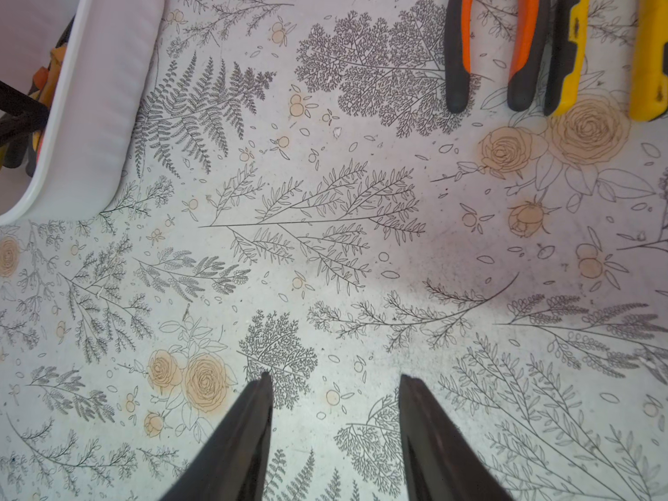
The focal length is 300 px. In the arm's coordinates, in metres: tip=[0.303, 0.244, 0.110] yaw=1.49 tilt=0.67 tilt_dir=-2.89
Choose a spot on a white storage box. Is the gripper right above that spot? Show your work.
White storage box: at (17, 6)
Where the gripper would land: (372, 341)
Gap right in the picture ≈ -0.319 m
Gap up in the picture ≈ 0.267 m
Picture right, in the arm's axes = (cos(yaw), sin(yaw)) = (cos(1.49), sin(1.49)) = (0.081, 0.997)
Picture up, in the arm's axes = (-sin(yaw), cos(yaw)) = (-0.997, 0.081)
Move = gap right × picture right + gap up × picture up = -0.319 × (0.081, 0.997) + 0.267 × (-0.997, 0.081) = (-0.292, -0.296) m
Target = tip + move = (0.303, 0.244) + (-0.292, -0.296) = (0.011, -0.052) m
Length of the move = √((-0.292)² + (-0.296)²) = 0.416 m
Lined up (within 0.02 m)? 0.416 ≥ 0.02, so no
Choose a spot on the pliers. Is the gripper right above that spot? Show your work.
Pliers: at (516, 98)
Where the gripper would land: (372, 341)
Gap right in the picture ≈ 0.087 m
Gap up in the picture ≈ 0.130 m
Picture right, in the arm's axes = (cos(yaw), sin(yaw)) = (cos(1.49), sin(1.49)) = (0.081, 0.997)
Picture up, in the arm's axes = (-sin(yaw), cos(yaw)) = (-0.997, 0.081)
Move = gap right × picture right + gap up × picture up = 0.087 × (0.081, 0.997) + 0.130 × (-0.997, 0.081) = (-0.123, 0.097) m
Target = tip + move = (0.303, 0.244) + (-0.123, 0.097) = (0.180, 0.341) m
Length of the move = √((-0.123)² + 0.097²) = 0.157 m
Lined up (within 0.02 m)? 0.157 ≥ 0.02, so no
